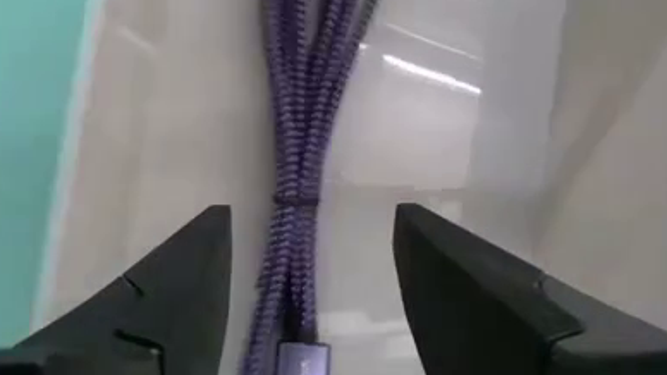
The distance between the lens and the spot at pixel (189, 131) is 161 mm.
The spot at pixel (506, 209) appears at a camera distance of 178 mm.
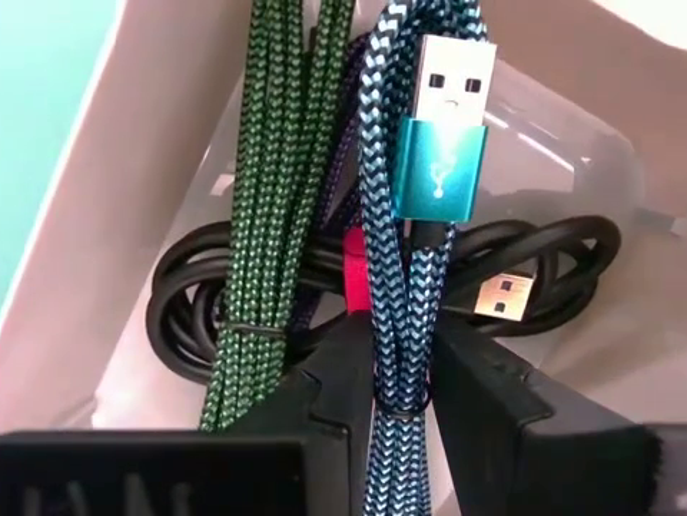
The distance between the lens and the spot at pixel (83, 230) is 111 mm.
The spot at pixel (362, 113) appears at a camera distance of 84 mm.
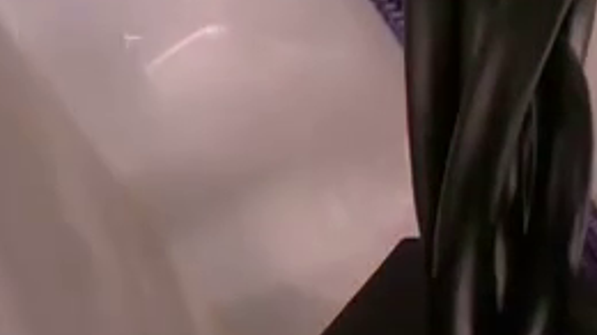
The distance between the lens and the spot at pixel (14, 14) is 153 mm.
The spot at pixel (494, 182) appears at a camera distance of 76 mm.
